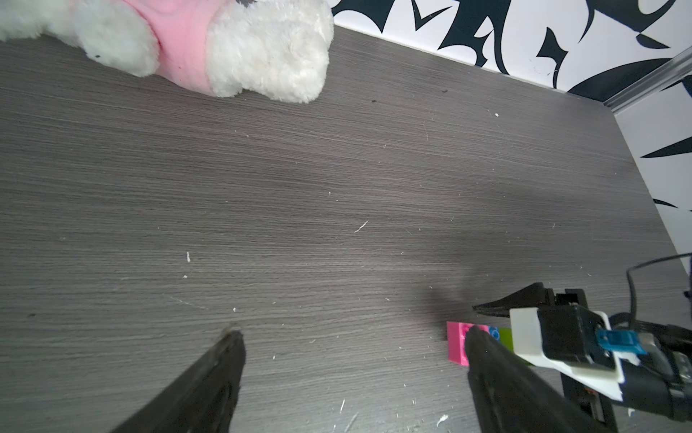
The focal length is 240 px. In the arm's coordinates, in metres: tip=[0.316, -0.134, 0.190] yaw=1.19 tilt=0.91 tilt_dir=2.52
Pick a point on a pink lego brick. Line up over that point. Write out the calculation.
Pink lego brick: pixel (457, 329)
Spot straight below the gripper: (302, 330)
Offset right in the image: about 0.167 m
Offset up in the image: about -0.001 m
Image right, in the arm's axes = (cos(yaw), sin(yaw)) = (cos(1.19), sin(1.19)) = (0.372, 0.928)
Image up, in the arm's axes = (-sin(yaw), cos(yaw)) = (-0.928, 0.372)
Move = offset right * image right + offset up * image up = 0.167 * (0.372, 0.928) + (-0.001) * (-0.928, 0.372) = (0.063, 0.155) m
New position = tip + move = (0.316, -0.134) + (0.063, 0.155) = (0.379, 0.021) m
Length of the move = sqrt(0.063^2 + 0.155^2) = 0.167 m
Already lined up (within 0.02 m)? 0.167 >= 0.02, so no
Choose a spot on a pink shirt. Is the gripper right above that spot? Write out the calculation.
Pink shirt: pixel (178, 20)
Spot straight below the gripper: (302, 330)
Offset right in the image: about -0.142 m
Offset up in the image: about 0.242 m
Image right, in the arm's axes = (cos(yaw), sin(yaw)) = (cos(1.19), sin(1.19)) = (0.372, 0.928)
Image up, in the arm's axes = (-sin(yaw), cos(yaw)) = (-0.928, 0.372)
Move = offset right * image right + offset up * image up = -0.142 * (0.372, 0.928) + 0.242 * (-0.928, 0.372) = (-0.277, -0.042) m
New position = tip + move = (0.316, -0.134) + (-0.277, -0.042) = (0.039, -0.176) m
Length of the move = sqrt((-0.277)^2 + (-0.042)^2) = 0.280 m
Lined up (within 0.02 m)? 0.280 >= 0.02, so no
